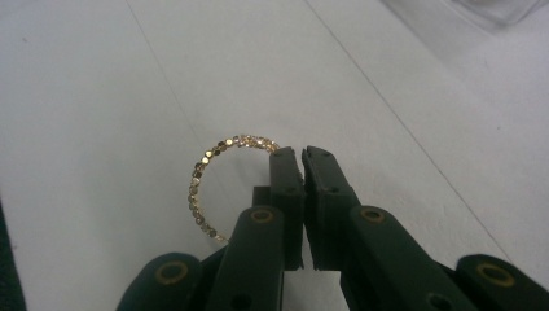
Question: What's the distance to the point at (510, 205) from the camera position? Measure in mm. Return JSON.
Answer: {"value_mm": 122}

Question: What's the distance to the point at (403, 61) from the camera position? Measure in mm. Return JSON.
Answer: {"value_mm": 145}

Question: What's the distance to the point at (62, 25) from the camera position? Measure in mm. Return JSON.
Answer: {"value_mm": 175}

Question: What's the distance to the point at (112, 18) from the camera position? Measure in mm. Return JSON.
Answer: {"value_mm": 173}

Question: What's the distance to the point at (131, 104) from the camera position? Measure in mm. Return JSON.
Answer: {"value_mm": 156}

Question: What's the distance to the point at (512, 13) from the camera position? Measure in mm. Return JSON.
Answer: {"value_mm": 144}

